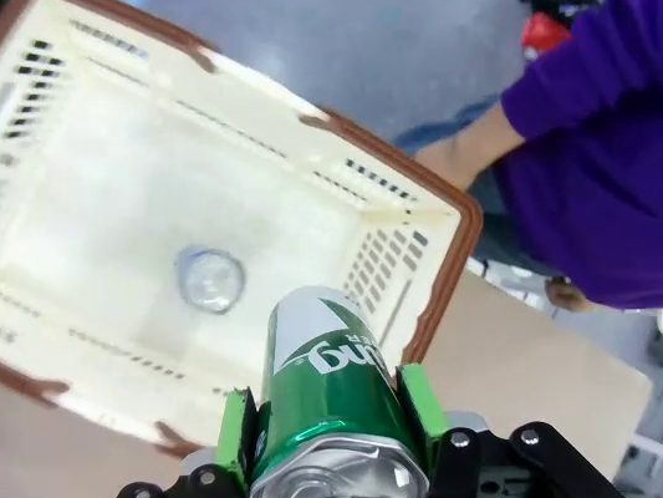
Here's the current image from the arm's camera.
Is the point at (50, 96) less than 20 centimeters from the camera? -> no
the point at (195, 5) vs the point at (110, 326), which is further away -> Checking the point at (195, 5) against the point at (110, 326), the farther from the camera turns out to be the point at (195, 5).
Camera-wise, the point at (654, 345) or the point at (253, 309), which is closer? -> Of the point at (654, 345) and the point at (253, 309), the one in front from the camera's view is the point at (253, 309).
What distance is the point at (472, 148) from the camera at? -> The camera sees the point at (472, 148) at a depth of 55.0 centimeters.
